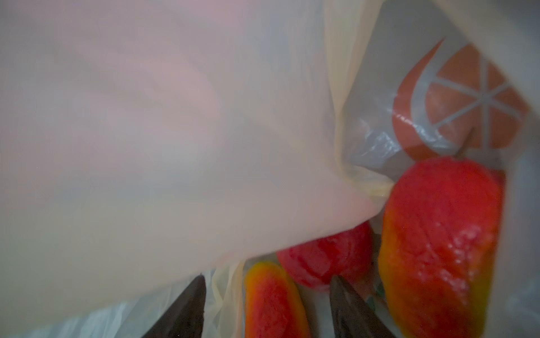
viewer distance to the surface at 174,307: 70 mm
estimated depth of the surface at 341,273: 99 mm
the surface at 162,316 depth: 67 mm
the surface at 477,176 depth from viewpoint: 74 mm
